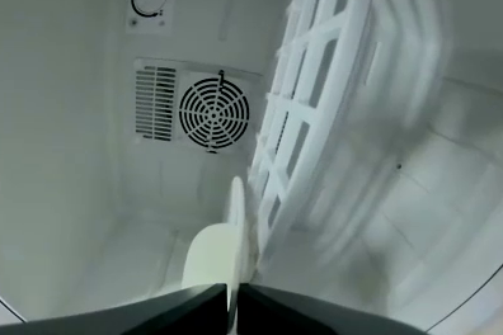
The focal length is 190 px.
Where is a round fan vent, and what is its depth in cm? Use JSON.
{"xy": [212, 113], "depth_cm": 20.2}
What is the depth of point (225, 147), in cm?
22.9
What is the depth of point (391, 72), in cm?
17.7
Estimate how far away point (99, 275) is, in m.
0.191
